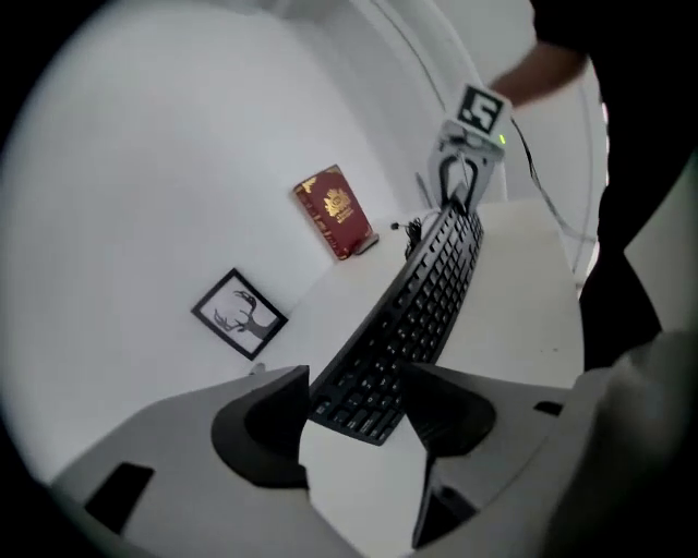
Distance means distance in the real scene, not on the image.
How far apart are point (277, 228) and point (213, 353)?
1.225 ft

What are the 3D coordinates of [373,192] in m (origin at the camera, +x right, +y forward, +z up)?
(0.100, 0.643, 0.390)

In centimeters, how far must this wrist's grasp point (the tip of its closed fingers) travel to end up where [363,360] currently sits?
1.5

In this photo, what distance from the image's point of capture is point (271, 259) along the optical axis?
0.420 m

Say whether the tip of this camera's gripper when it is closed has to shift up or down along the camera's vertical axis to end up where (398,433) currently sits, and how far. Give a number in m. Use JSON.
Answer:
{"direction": "down", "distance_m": 0.110}

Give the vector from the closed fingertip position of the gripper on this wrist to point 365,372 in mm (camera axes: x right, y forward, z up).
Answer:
(5, 14, -19)

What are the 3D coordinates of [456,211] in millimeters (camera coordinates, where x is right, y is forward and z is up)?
(164, 216, 111)

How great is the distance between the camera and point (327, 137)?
0.474 meters

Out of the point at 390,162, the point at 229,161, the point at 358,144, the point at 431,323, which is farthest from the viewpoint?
the point at 390,162

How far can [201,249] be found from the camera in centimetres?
30.0

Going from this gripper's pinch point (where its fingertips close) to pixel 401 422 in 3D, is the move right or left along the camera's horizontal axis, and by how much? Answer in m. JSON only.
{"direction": "right", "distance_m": 0.050}

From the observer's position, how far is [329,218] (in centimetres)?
47.1

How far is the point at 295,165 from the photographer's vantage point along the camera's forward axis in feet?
1.386

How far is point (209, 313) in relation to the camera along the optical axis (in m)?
0.315

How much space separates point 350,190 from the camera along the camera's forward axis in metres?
0.504

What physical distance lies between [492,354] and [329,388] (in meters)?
0.186

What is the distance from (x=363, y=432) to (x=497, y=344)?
179 mm

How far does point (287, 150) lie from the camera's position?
0.398 m

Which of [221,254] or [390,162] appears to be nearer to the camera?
[221,254]

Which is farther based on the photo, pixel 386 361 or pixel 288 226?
pixel 288 226

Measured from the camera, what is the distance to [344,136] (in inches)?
20.29

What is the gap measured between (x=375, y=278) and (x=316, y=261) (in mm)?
224

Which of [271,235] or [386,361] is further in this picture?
[271,235]

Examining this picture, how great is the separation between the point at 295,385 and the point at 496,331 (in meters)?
0.230

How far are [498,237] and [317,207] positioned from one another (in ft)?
1.487

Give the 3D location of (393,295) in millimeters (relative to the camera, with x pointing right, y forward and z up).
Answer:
(38, 142, -11)

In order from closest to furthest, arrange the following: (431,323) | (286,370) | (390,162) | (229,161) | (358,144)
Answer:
1. (286,370)
2. (431,323)
3. (229,161)
4. (358,144)
5. (390,162)
